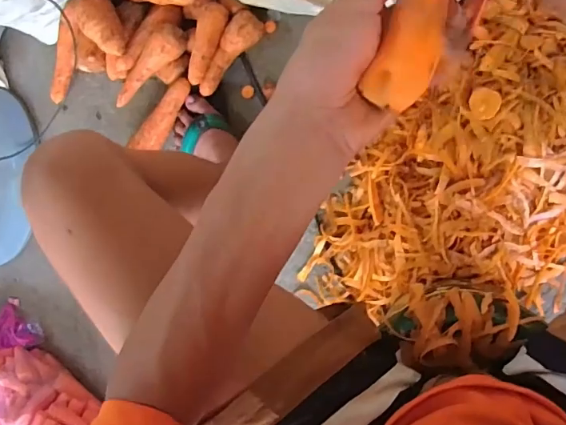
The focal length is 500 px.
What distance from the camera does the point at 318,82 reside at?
26.4 cm

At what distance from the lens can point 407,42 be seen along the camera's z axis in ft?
0.847

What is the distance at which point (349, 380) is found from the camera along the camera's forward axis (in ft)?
1.352

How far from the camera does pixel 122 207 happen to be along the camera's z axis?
1.148 ft

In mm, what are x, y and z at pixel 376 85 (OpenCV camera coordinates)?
(50, -71, 263)

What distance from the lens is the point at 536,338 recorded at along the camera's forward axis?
431 millimetres

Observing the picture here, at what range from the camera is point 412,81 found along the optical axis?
0.260 m

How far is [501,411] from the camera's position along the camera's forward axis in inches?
13.39

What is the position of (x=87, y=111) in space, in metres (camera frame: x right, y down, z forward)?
(-0.407, -0.210, 0.949)

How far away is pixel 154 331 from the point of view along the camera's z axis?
0.301 m

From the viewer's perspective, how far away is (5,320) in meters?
1.059
